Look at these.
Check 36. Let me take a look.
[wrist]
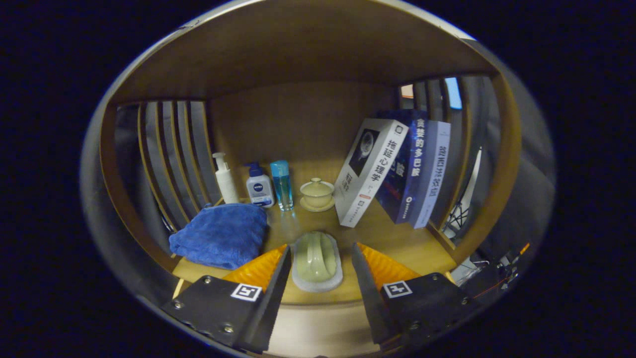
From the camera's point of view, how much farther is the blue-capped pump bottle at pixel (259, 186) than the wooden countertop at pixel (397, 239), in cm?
9.9 centimeters.
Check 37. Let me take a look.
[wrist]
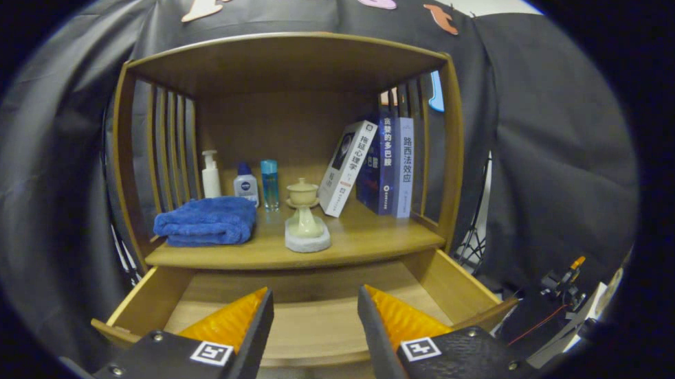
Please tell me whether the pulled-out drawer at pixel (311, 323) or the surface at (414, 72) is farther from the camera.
The surface at (414, 72) lies farther out.
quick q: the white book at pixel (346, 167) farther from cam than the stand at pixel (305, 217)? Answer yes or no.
yes
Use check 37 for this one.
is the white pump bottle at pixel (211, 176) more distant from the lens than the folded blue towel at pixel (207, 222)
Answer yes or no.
yes
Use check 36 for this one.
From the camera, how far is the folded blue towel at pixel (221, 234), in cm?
Around 22.8 centimeters.
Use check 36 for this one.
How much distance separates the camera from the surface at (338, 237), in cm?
About 30.2 centimeters from the camera.
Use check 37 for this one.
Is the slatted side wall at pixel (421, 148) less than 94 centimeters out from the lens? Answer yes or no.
yes
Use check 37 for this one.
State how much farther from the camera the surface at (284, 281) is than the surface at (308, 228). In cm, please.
Looks like 7.6 centimeters.
